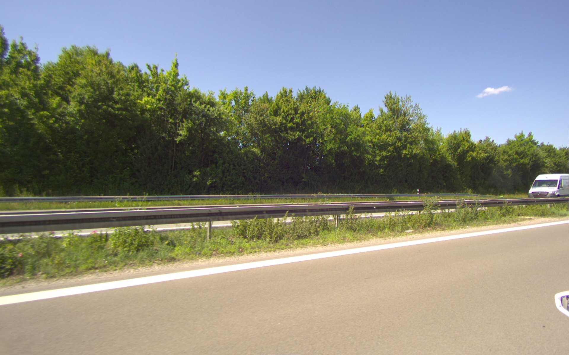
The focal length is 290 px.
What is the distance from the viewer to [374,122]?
4086 cm

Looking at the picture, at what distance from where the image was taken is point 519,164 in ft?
208

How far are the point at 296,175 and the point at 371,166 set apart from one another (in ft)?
41.6

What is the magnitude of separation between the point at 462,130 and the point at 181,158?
48398 mm

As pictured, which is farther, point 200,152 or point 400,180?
point 400,180

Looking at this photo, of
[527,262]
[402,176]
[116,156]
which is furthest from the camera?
[402,176]

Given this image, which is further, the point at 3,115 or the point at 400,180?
the point at 400,180

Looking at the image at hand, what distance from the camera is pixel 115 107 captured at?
23.9 m

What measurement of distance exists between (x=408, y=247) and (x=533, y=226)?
6715mm

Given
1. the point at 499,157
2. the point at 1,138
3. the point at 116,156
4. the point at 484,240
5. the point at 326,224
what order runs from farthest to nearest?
the point at 499,157
the point at 116,156
the point at 1,138
the point at 326,224
the point at 484,240

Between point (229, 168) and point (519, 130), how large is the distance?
2730 inches

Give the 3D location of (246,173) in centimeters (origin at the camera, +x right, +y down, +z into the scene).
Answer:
(-411, -63, 2987)

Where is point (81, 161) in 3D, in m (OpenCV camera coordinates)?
(-16.94, -1.48, 24.11)

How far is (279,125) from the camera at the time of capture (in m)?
32.4

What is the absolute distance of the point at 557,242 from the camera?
7412 millimetres

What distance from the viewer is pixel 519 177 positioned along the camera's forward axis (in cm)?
6467

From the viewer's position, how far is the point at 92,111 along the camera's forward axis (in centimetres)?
2273

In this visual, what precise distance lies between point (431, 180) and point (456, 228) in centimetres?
4274

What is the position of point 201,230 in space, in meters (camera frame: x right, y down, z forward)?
(-1.96, 1.12, 6.77)

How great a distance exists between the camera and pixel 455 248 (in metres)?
6.53

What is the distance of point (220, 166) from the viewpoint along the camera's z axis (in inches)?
1164

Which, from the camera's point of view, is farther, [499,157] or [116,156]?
[499,157]

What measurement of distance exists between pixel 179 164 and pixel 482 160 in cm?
5508
